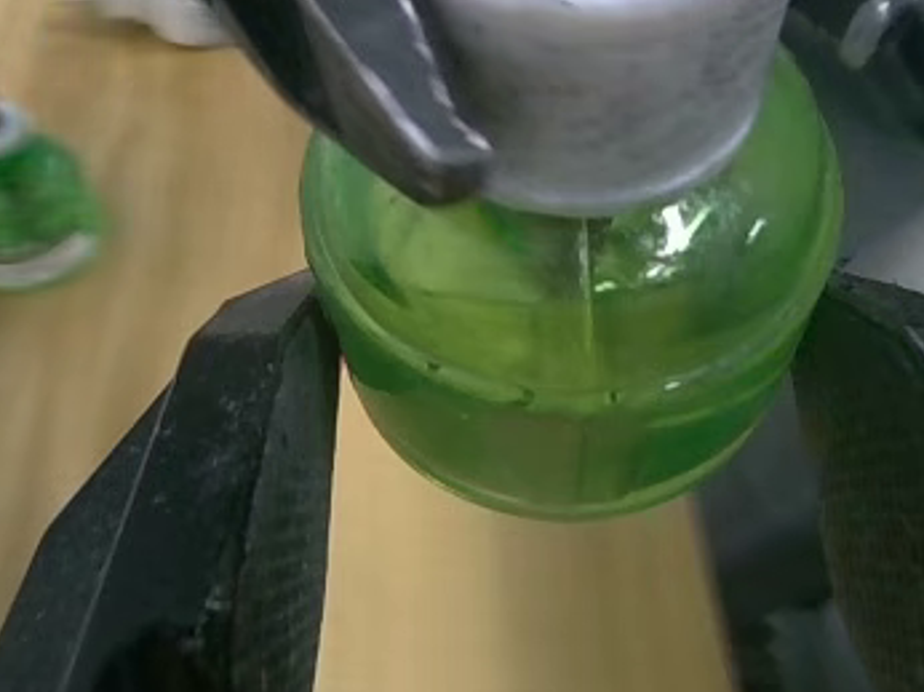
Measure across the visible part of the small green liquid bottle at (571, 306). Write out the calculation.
Actual span: about 3.7 cm
Endpoints: (347, 348), (832, 258)
Span in pixels = sqrt((832 - 347)^2 + (348 - 258)^2) = 493 px
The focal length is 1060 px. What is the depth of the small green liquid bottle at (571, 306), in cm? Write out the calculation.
Depth = focal length * actual span / span in pixels = 1060 * 3.7 / 493 = 8.0 cm
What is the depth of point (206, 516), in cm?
6.3
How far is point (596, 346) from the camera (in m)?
0.07
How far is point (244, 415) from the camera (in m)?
0.07
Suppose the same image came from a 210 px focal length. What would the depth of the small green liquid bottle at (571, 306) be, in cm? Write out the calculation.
Depth = focal length * actual span / span in pixels = 210 * 3.7 / 493 = 1.6 cm
